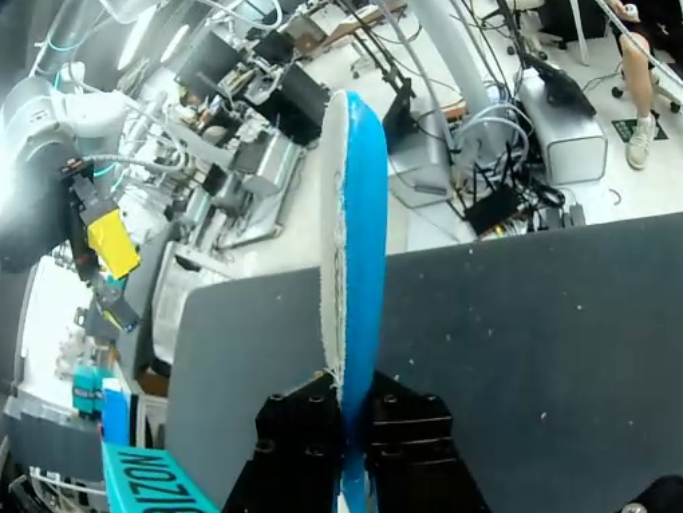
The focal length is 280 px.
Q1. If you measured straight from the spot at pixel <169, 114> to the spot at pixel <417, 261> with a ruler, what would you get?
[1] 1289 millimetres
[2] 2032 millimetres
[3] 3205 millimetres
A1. 2

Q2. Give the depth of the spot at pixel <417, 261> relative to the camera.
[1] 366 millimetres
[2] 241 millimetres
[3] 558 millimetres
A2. 2

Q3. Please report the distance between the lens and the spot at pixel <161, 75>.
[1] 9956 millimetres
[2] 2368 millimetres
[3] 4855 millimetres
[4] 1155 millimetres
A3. 3

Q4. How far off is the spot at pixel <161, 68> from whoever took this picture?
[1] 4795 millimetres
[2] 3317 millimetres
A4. 1

